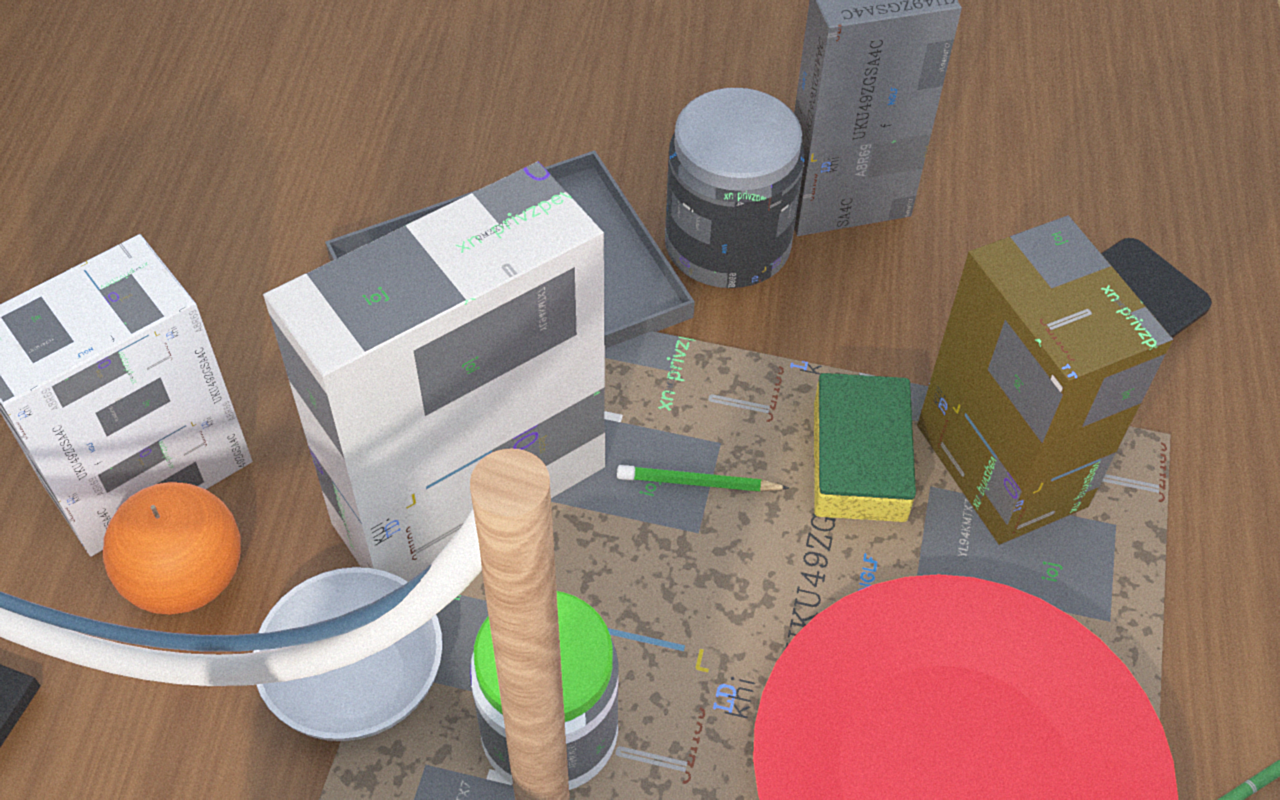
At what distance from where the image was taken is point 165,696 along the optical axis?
0.81 metres

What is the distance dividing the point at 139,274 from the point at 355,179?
0.28 meters

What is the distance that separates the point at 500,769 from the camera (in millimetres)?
772

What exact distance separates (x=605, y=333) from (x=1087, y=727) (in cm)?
37.1

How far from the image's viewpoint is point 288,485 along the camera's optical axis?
892 millimetres

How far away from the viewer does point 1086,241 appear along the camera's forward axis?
79.2cm

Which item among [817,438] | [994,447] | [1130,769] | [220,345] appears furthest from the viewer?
[220,345]

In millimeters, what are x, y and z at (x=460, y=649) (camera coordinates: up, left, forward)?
(-139, 100, 828)

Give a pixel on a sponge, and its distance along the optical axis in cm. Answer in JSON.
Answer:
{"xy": [863, 447], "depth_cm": 87.3}

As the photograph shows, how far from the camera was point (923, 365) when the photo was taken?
0.95 meters

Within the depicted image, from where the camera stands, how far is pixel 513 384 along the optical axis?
774 mm

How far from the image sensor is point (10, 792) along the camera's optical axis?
0.78m

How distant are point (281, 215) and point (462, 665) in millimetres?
368

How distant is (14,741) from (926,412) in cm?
54.9

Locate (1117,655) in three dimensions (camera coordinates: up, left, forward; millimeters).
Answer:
(-143, -268, 833)

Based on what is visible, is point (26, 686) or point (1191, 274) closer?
point (26, 686)

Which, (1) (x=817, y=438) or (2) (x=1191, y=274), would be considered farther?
(2) (x=1191, y=274)

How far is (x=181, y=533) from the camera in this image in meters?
0.80
